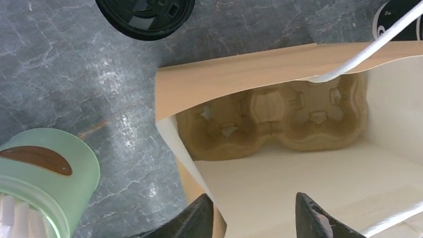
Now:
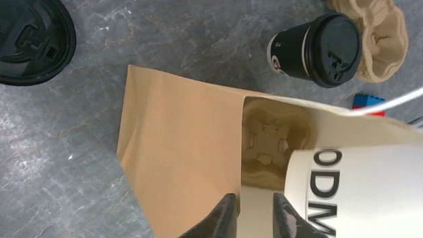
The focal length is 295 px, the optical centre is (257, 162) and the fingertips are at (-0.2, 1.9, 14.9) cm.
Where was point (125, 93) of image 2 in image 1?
[228, 54]
